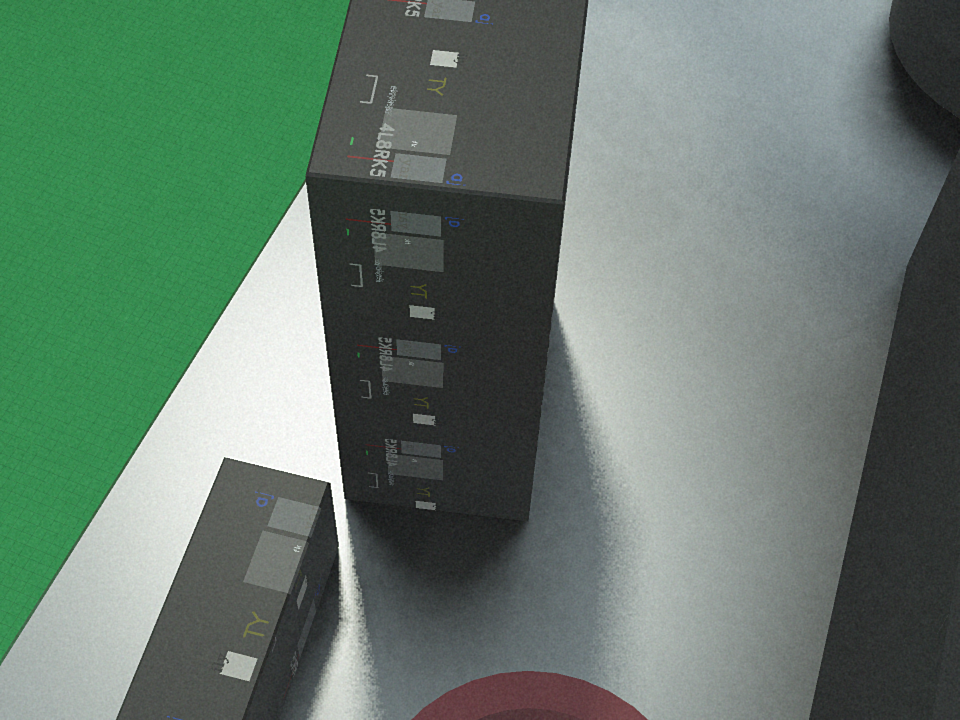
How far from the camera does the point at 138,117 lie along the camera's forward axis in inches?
72.98

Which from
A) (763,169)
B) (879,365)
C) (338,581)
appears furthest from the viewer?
(763,169)

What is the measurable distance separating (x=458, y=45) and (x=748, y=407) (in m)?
0.20

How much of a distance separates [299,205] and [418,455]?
0.495 feet

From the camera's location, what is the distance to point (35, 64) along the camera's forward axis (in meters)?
1.90

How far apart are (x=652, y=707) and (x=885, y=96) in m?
0.30

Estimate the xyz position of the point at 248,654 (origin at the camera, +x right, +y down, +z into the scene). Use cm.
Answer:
(-6.8, 8.6, 41.4)

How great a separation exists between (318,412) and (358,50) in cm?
17.4

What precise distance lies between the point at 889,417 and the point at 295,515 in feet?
0.66

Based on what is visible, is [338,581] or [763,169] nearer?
[338,581]

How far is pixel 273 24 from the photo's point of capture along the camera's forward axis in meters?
1.96

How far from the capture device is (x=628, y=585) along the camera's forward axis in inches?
18.87

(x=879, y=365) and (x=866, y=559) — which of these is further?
(x=879, y=365)

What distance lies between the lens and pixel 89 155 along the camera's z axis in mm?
1815

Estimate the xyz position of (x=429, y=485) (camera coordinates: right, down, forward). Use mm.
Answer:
(-17, 43, 478)

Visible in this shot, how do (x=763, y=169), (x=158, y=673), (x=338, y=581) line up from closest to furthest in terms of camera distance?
(x=158, y=673), (x=338, y=581), (x=763, y=169)

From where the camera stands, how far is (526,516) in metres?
0.49

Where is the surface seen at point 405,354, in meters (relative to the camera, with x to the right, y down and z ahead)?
(-0.022, -0.002, 0.413)

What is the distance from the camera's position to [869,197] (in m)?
0.58

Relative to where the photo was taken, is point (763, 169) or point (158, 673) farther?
point (763, 169)

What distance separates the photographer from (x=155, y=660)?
41.2 centimetres

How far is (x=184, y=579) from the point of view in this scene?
426 mm

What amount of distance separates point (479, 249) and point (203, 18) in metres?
1.70
